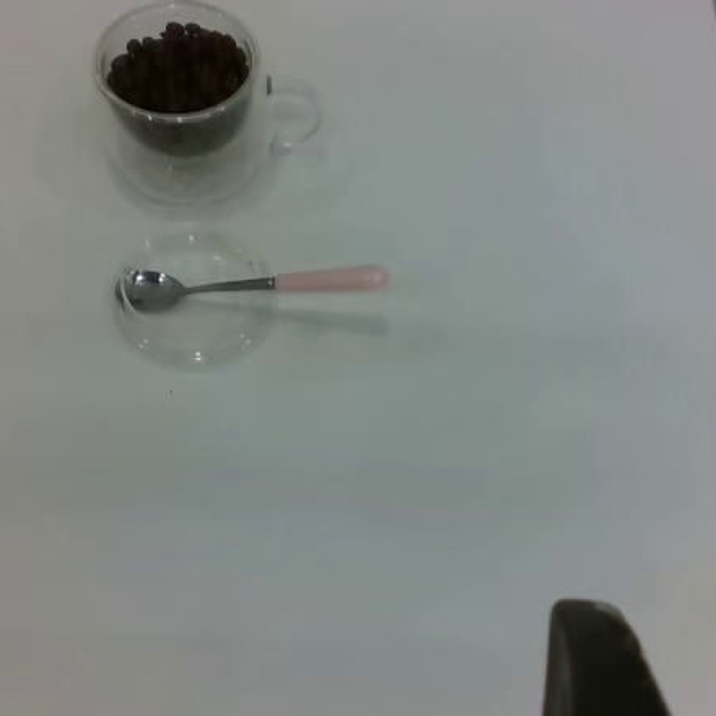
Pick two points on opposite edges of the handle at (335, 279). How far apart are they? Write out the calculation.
Physical span ≈ 6.0 cm
Edge pixels: (275, 283), (385, 276)
Apparent span = √((385 − 275)² + (283 − 276)²) = 110 px
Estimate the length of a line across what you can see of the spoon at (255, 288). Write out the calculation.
Physical span ≈ 14.3 cm
Edge pixels: (116, 291), (383, 286)
Apparent span = √((383 − 116)² + (291 − 286)²) = 267 px
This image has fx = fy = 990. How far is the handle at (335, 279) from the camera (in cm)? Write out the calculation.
Depth = focal length × physical span / apparent span = 990 × 6.0 / 110 = 54.0 cm
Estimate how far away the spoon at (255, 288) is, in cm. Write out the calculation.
Depth = focal length × physical span / apparent span = 990 × 14.3 / 267 = 53.0 cm
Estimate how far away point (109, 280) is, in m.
0.538
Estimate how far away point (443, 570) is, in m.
0.470
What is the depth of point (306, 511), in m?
0.481
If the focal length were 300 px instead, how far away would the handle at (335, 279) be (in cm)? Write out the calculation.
Depth = focal length × physical span / apparent span = 300 × 6.0 / 110 = 16.4 cm
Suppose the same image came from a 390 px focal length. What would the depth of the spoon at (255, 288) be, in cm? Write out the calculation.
Depth = focal length × physical span / apparent span = 390 × 14.3 / 267 = 20.9 cm
